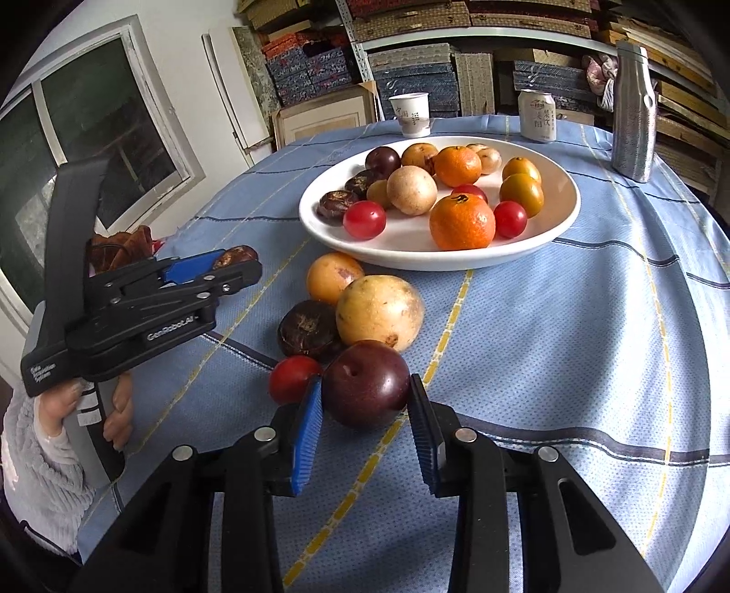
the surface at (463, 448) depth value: 7 centimetres
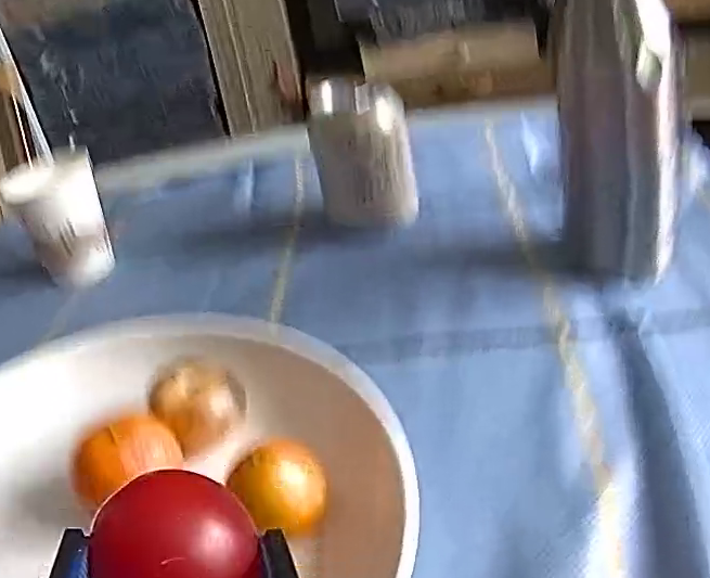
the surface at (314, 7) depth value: 128 centimetres
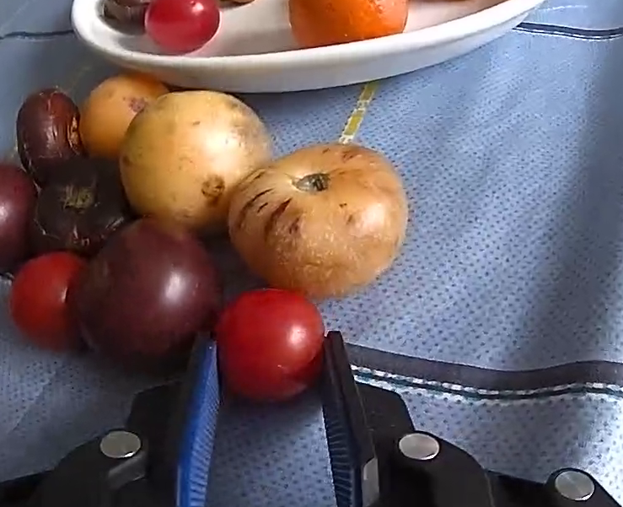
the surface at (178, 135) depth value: 14 centimetres
